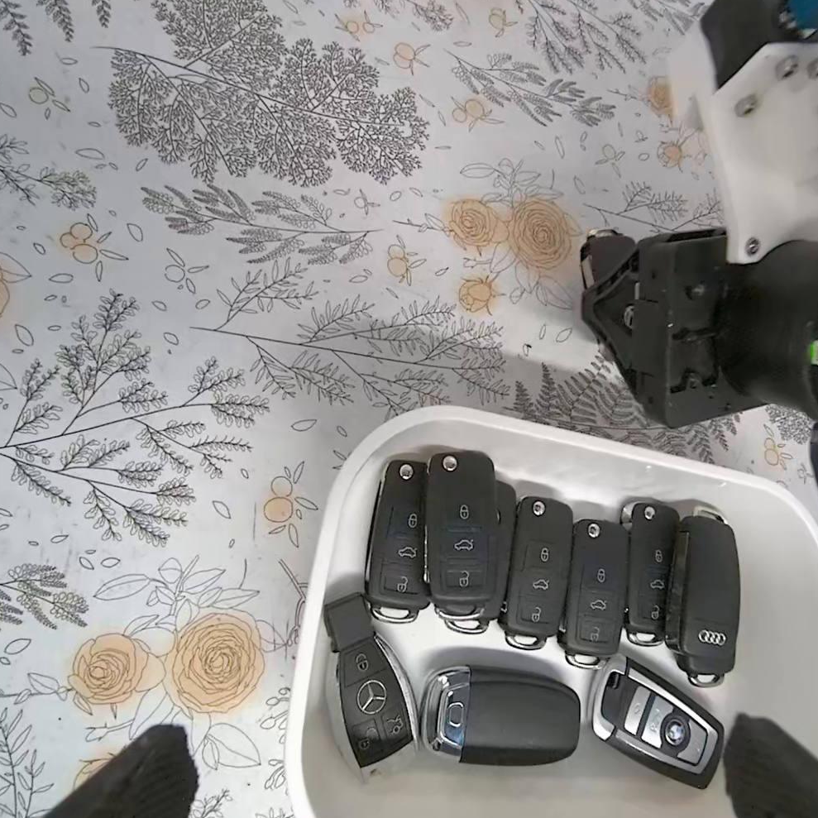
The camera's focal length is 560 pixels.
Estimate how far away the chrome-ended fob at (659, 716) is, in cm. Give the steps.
True span ≈ 3.9 cm
Edges: (633, 758), (677, 690)
Span in the image = sqrt((677 - 633)^2 + (758 - 690)^2) = 81 px
Distance from the camera = focal length * true span / span in the image = 560 * 3.9 / 81 = 27.0 cm
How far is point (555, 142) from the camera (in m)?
0.340
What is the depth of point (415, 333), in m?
0.296
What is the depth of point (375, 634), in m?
0.254
